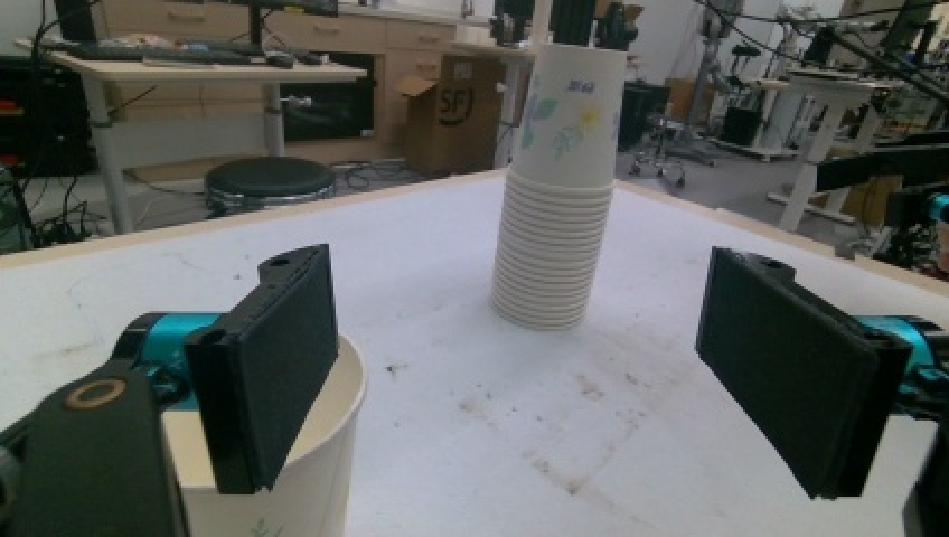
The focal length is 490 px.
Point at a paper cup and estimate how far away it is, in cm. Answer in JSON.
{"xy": [565, 144], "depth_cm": 28.6}
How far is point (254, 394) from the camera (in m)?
0.07
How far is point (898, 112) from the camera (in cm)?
127.4
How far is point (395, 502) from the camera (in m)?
0.20
